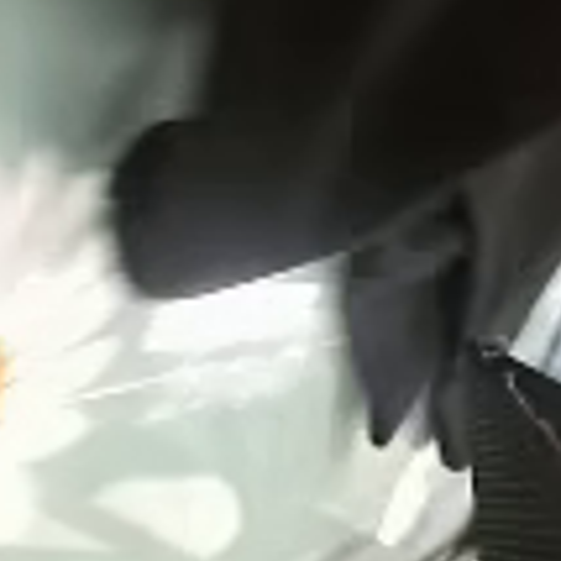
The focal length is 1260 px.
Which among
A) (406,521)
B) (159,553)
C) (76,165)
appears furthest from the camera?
(406,521)

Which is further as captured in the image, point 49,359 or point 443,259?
point 443,259

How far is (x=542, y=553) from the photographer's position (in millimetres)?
100

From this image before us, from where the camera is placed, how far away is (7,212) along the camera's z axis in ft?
0.827

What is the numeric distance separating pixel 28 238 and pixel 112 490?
0.361 ft

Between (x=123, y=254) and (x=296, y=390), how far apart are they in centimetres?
15.4

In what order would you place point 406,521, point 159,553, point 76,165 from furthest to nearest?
1. point 406,521
2. point 159,553
3. point 76,165

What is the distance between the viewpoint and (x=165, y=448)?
36.8 centimetres

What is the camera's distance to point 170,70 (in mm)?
279

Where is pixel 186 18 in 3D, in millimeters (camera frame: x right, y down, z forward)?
(-21, -58, 274)

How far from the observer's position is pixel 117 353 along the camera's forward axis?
1.044ft

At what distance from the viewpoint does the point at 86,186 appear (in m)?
0.272

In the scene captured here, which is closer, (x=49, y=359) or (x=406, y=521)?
(x=49, y=359)

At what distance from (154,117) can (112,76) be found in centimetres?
2.3

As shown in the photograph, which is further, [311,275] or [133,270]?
[311,275]

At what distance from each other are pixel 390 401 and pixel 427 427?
9.3 centimetres

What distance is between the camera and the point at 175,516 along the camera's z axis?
396 mm

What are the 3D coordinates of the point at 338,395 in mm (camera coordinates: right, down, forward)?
(22, 43, 480)

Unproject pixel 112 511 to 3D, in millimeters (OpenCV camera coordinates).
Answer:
(-47, 65, 357)

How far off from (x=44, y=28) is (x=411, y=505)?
460 millimetres

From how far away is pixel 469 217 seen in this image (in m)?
0.456

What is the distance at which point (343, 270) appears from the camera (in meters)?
0.424

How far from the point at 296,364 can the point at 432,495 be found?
10.61 inches
